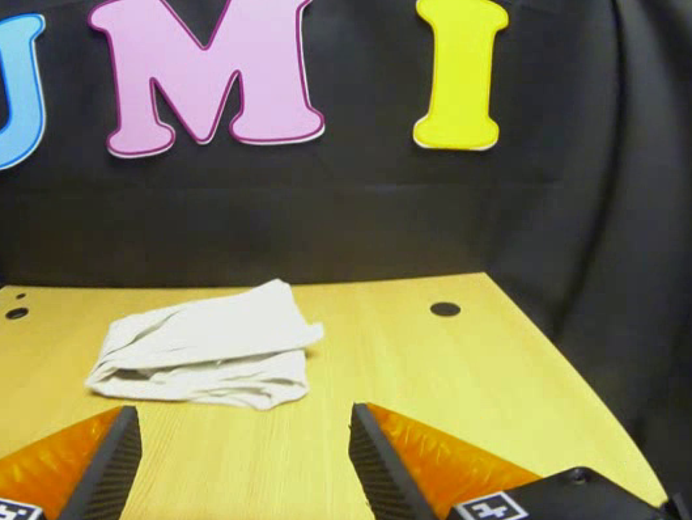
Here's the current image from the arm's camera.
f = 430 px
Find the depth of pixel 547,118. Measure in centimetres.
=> It's 67.8 centimetres away.
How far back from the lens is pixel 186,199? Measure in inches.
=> Pixel 186,199 sits about 27.1 inches away.
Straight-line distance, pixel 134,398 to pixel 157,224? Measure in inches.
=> Around 14.6 inches.
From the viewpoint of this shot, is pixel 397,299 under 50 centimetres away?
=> no
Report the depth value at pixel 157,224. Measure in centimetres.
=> It's about 70.9 centimetres away.
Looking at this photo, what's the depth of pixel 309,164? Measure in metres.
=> It's about 0.686 metres away.
